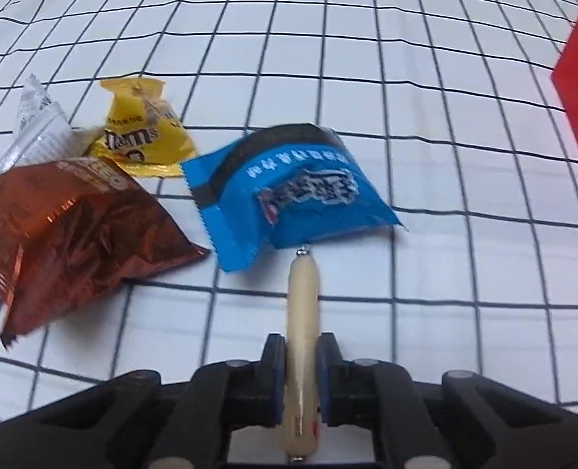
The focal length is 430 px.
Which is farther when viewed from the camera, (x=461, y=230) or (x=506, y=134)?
(x=506, y=134)

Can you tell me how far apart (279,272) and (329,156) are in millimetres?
54

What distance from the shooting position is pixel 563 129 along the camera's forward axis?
0.232 metres

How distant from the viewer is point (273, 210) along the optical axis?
168 mm

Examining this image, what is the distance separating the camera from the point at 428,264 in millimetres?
186

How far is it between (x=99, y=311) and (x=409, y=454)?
15.6 cm

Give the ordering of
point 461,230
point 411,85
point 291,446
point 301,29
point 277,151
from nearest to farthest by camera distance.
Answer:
point 291,446
point 277,151
point 461,230
point 411,85
point 301,29

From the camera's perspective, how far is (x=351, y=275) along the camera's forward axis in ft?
0.604

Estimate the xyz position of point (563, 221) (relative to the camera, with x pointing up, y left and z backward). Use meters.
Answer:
(0.008, -0.144, -0.197)

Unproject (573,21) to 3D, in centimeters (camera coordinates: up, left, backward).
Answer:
(20.2, -26.4, -30.7)

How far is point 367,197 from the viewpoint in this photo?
0.171 meters

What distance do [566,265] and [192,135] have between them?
0.674 ft

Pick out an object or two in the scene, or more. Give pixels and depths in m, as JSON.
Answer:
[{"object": "yellow candy bag", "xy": [141, 132], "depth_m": 0.198}, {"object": "brown foil bag", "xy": [71, 235], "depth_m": 0.141}, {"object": "slim sausage stick", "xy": [302, 358], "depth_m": 0.126}, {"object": "blue packet", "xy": [293, 194], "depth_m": 0.168}]

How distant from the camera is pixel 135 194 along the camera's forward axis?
163 mm

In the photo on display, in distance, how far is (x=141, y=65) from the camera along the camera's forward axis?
0.261 m

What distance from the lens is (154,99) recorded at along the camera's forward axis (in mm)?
204

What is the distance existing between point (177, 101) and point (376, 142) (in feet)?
0.383

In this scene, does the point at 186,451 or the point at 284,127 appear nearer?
the point at 186,451
